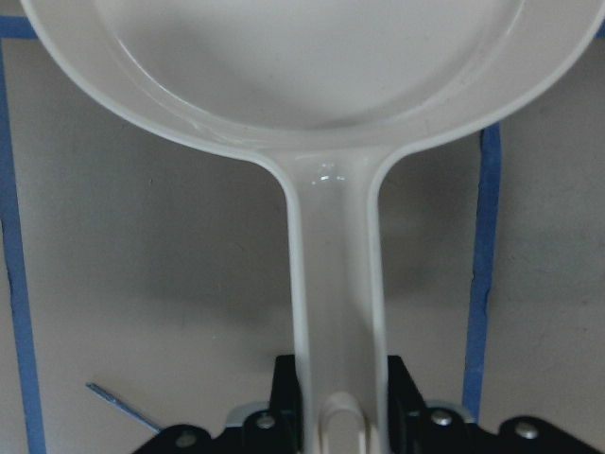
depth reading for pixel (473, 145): 21.0 centimeters
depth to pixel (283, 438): 10.7 centimeters
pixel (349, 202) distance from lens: 14.6 centimeters
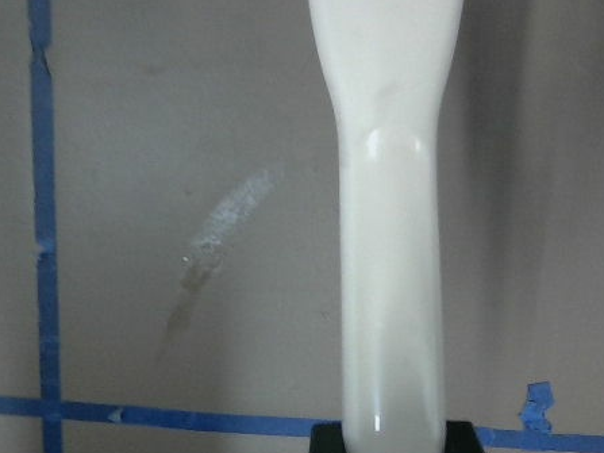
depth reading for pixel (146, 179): 30.9 centimeters
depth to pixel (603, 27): 27.8 centimeters
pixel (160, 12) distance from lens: 29.0 centimeters
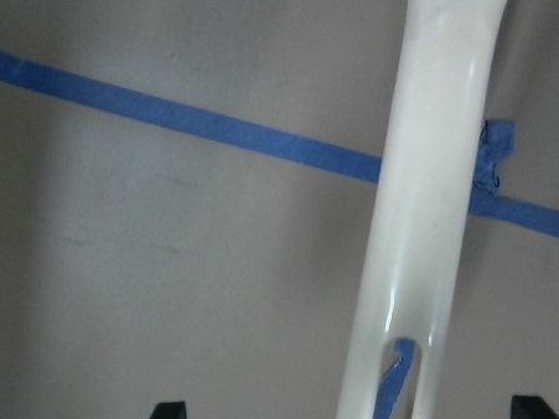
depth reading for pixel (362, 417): 18.7 centimeters
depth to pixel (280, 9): 19.5 centimeters
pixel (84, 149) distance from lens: 21.2 centimeters
